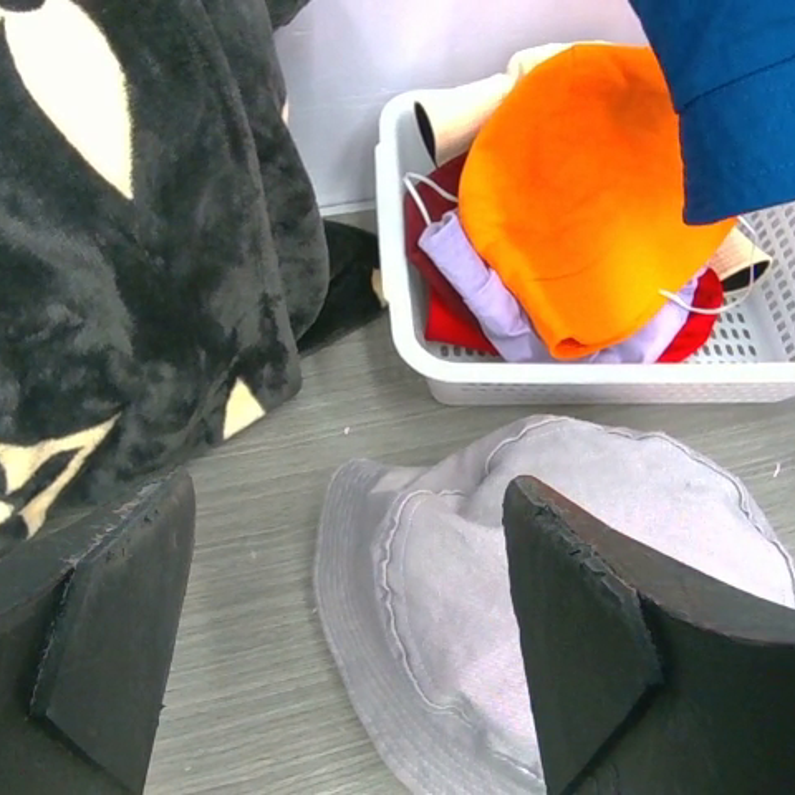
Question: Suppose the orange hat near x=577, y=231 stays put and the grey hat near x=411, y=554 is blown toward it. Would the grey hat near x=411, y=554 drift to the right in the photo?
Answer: Yes

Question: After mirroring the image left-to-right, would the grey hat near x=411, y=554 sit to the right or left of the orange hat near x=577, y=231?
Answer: Right

